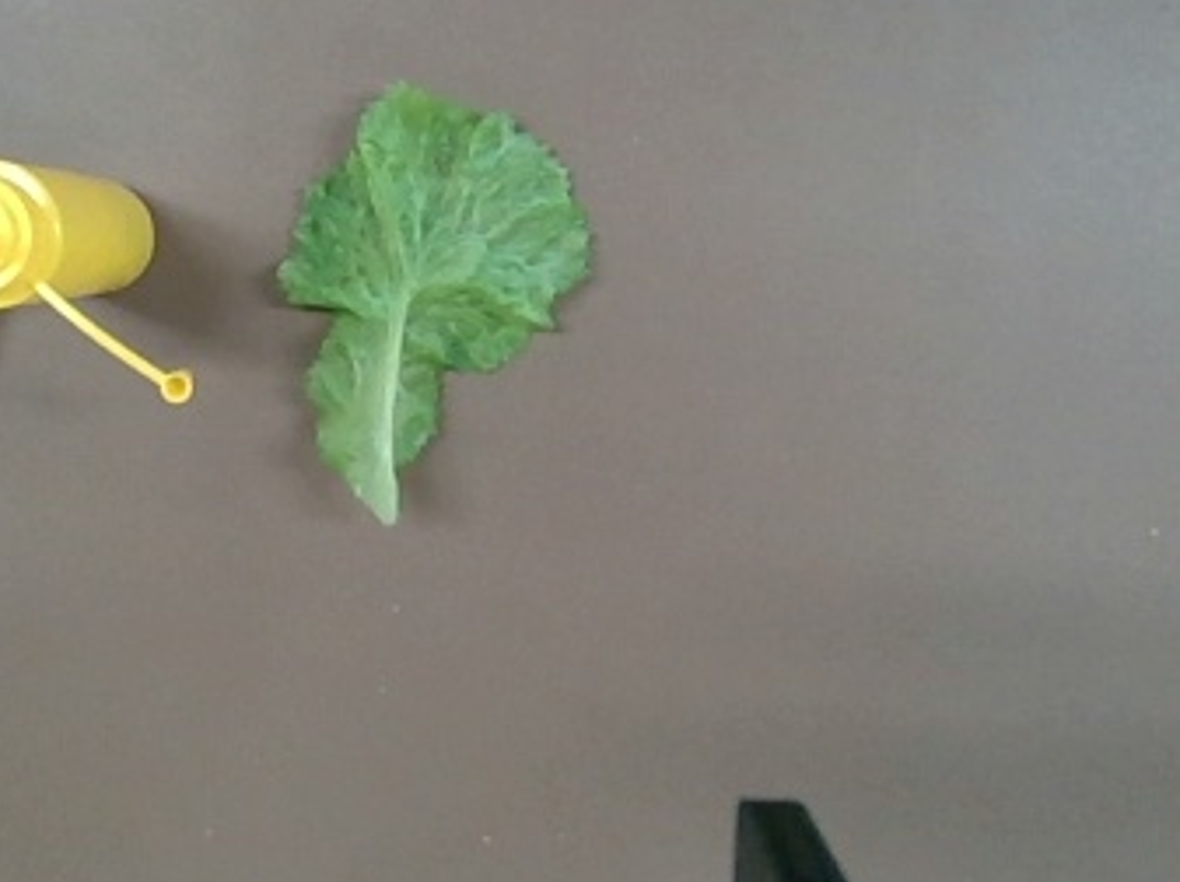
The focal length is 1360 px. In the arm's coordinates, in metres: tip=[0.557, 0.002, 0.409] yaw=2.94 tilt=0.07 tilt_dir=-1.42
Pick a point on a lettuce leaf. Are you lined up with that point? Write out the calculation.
Lettuce leaf: pixel (442, 243)
Spot straight below the gripper: (426, 430)
Error right in the picture ≈ 0.008 m
Error up in the picture ≈ 0.077 m
Picture right, in the arm's axes = (cos(yaw), sin(yaw)) = (cos(2.94), sin(2.94)) = (-0.980, 0.200)
Picture up, in the arm's axes = (-sin(yaw), cos(yaw)) = (-0.200, -0.980)
Move = error right * picture right + error up * picture up = 0.008 * (-0.980, 0.200) + 0.077 * (-0.200, -0.980) = (-0.023, -0.074) m
New position = tip + move = (0.557, 0.002) + (-0.023, -0.074) = (0.534, -0.072) m
Length of the move = sqrt((-0.023)^2 + (-0.074)^2) = 0.077 m
Lined up (within 0.02 m)? 0.077 >= 0.02, so no
